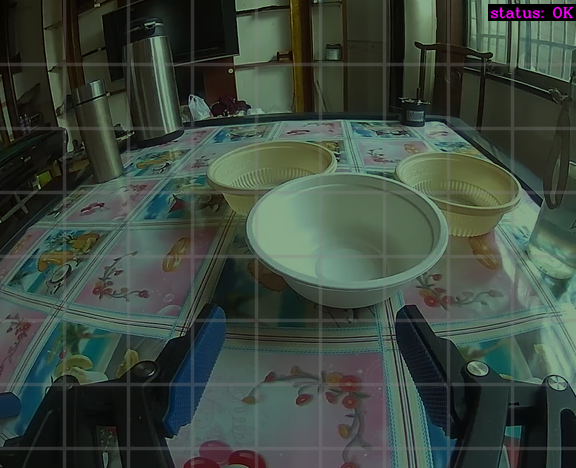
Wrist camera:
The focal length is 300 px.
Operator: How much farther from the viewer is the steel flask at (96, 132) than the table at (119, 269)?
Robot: 16.5 centimeters.
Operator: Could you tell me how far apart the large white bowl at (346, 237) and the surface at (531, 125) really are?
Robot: ~139.0 centimeters
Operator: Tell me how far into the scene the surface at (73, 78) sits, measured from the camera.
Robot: The depth is 215.5 centimeters.
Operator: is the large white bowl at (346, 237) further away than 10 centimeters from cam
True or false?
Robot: true
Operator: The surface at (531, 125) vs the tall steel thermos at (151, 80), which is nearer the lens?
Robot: It looks like the tall steel thermos at (151, 80) is nearer.
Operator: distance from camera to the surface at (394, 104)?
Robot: Its depth is about 194.5 centimeters.
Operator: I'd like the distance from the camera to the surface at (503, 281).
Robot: 21.4 centimeters or so.
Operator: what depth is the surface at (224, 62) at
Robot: 219.9 centimeters from the camera.
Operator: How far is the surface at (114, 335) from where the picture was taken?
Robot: Roughly 20.4 centimeters.
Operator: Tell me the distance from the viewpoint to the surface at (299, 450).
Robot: I'd say 13.3 centimeters.
